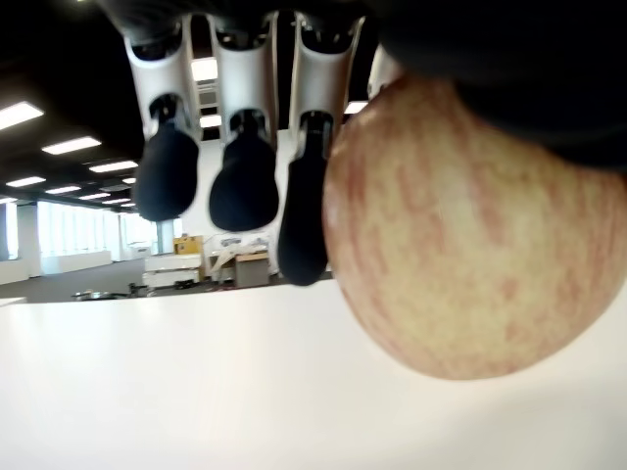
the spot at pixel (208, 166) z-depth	5.55 meters.
